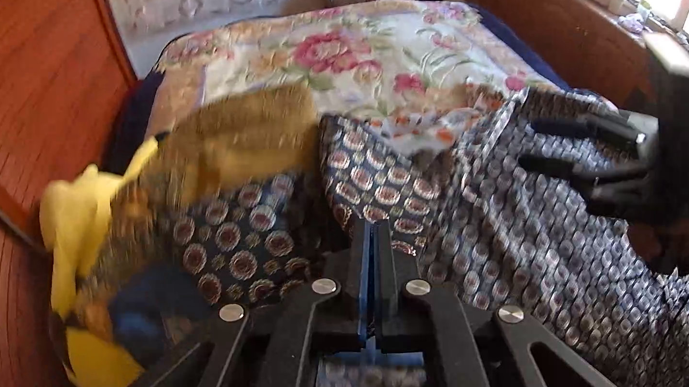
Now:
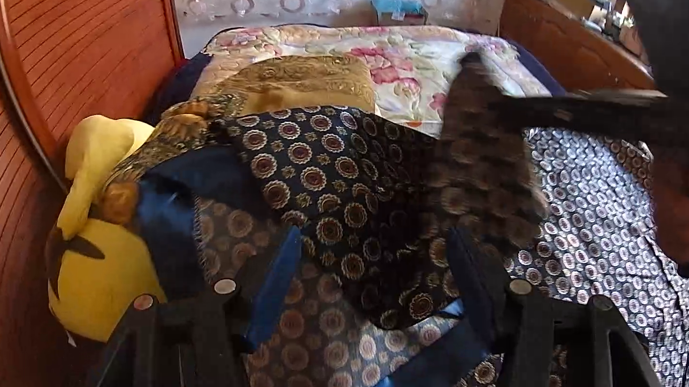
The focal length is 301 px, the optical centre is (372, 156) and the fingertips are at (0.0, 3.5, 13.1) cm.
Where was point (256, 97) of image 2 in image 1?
[195, 170]
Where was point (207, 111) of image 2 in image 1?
[148, 199]
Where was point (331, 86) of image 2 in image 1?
[269, 139]
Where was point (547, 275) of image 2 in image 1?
[525, 305]
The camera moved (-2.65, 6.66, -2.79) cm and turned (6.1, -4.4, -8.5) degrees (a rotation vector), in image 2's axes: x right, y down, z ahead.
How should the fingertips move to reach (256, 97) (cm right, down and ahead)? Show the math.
Match in image 1: (195, 170)
Lens distortion: significant, but it mostly cancels in the depth
Without the rotation = (195, 170) rotated by (-6.1, 4.4, 8.5) degrees = (221, 177)
Shift in y = 177 − 97 = 80 px
Pixels from centre = 177 − 156 = 21 px
Depth = (focal length × move down − pixels from centre × move ahead) / shift = (301 × 6.66 − 21 × (-2.79)) / 80 = (2004.66 − (-58.59)) / 80 = 2063.25 / 80 = 25.8 cm
Right of the camera ≈ -10.6 cm
Down from the camera ≈ -5.5 cm
Offset = (right, down, depth) − fingertips = (-10.6, -5.5, 25.8) − (0.0, 3.5, 13.1) = (-10.6, -9.0, 12.7) cm
Is that point where the fingertips would close? no
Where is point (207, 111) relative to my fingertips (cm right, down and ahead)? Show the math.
Match in image 1: (148, 199)
Lens distortion: too large to triangulate
Depth by eye ≈ 22.2 cm
Right of the camera ≈ -13.7 cm
Down from the camera ≈ -3.8 cm
Offset = (right, down, depth) − fingertips = (-13.7, -3.8, 22.2) − (0.0, 3.5, 13.1) = (-13.7, -7.3, 9.1) cm
Is that point where the fingertips would close? no
